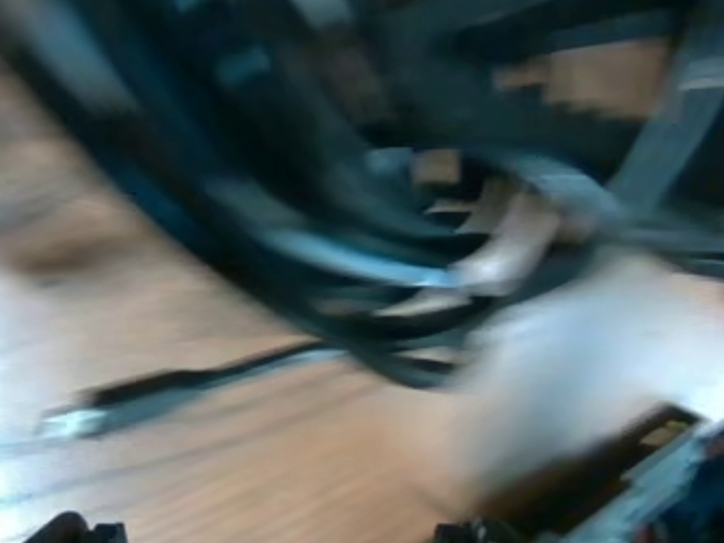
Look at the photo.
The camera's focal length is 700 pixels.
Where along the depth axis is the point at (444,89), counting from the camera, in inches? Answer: 5.5 inches
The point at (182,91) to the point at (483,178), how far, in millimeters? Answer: 94 millimeters
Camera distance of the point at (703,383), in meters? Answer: 0.513 meters
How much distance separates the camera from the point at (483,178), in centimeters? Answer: 20.7 centimeters
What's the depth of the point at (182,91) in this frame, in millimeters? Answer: 147 millimeters
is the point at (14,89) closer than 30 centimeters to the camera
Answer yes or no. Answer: yes
